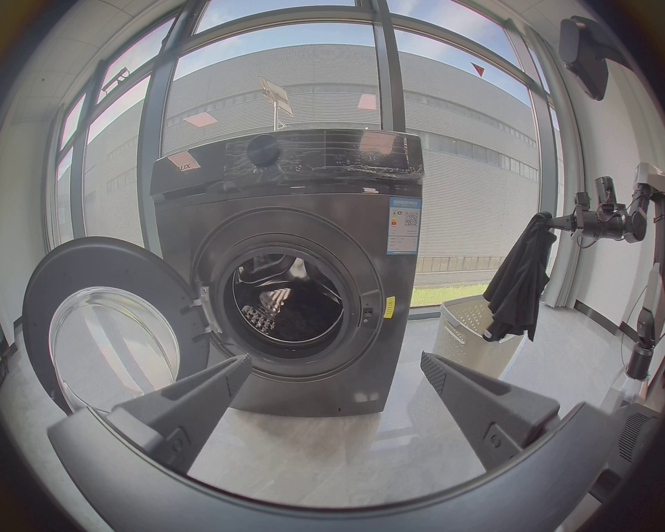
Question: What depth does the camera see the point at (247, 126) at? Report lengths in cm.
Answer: 80.2

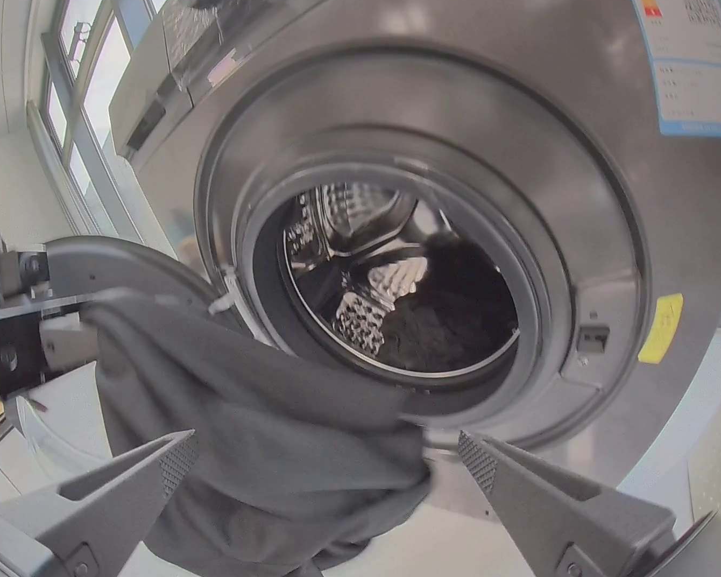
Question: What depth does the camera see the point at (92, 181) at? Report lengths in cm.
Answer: 163.0

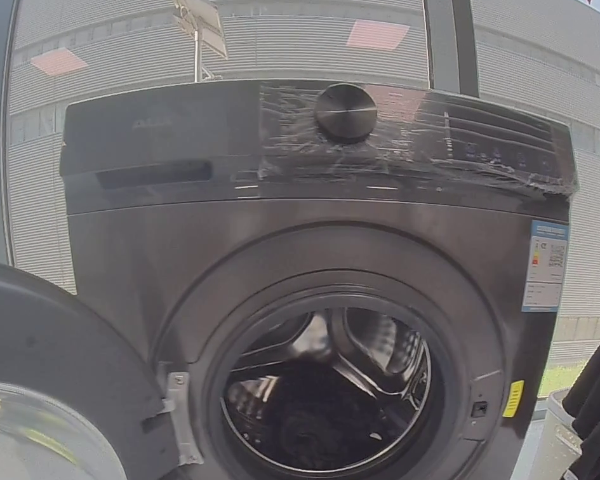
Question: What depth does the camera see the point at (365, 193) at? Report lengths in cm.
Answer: 33.4

